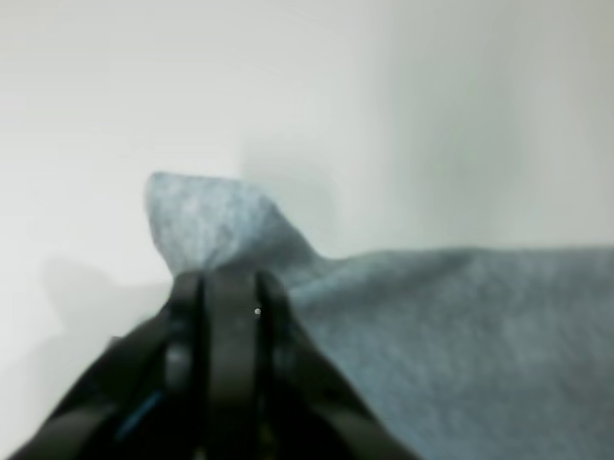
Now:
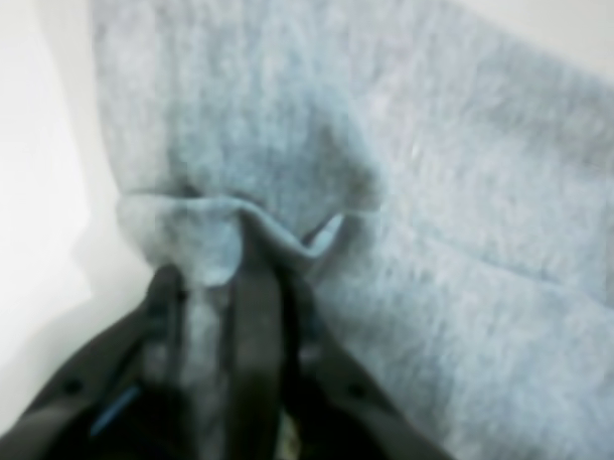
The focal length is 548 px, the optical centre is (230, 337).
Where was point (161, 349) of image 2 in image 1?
on the gripper
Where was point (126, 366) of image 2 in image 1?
on the gripper
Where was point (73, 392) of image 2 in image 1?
on the gripper
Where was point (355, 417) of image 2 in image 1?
on the gripper
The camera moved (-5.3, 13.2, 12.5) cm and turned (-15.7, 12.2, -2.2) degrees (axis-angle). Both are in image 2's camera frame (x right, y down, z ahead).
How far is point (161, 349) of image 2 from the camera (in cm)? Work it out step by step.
Same point in image 1: it moves with the camera, so can't triangulate
Depth by eye ≈ 9.4 cm
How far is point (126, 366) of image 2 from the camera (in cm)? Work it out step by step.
Same point in image 1: it moves with the camera, so can't triangulate
Depth by eye ≈ 9.0 cm
